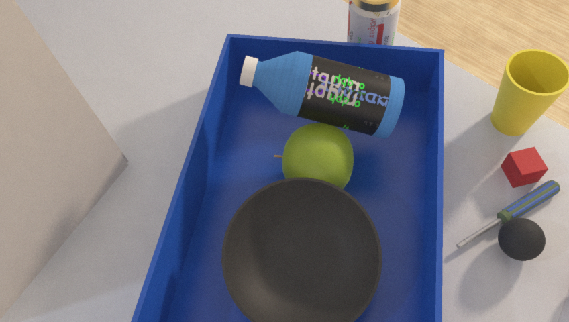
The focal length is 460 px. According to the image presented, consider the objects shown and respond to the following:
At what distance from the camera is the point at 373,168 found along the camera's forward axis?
54.3 centimetres

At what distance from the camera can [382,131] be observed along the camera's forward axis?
0.480 meters

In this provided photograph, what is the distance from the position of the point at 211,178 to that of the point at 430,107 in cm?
27.5

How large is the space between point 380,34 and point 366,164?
0.158 metres

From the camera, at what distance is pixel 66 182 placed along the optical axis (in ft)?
1.624

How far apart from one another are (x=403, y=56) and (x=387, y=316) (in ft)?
0.964

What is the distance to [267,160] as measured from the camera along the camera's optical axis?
56.0cm

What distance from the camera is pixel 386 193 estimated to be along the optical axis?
0.525 meters

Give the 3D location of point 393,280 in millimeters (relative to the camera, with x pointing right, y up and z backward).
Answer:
(111, -122, -474)

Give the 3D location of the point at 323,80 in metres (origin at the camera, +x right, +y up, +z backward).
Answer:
(0.038, 0.080, -0.460)

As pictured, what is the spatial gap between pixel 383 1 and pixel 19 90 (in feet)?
1.247

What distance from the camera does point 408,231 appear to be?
1.639ft

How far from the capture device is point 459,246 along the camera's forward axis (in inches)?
18.87

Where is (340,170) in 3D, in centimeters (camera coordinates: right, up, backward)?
(5.7, -1.0, -47.2)

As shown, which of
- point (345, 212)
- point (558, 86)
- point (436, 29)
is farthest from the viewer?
point (436, 29)

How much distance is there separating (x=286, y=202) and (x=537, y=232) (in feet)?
0.809

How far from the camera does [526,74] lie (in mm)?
533

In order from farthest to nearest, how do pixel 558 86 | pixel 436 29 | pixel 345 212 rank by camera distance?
1. pixel 436 29
2. pixel 558 86
3. pixel 345 212

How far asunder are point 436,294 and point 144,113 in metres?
0.425

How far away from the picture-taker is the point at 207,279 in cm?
49.0

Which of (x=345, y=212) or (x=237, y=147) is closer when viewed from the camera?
(x=345, y=212)

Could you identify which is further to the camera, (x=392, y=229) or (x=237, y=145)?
(x=237, y=145)
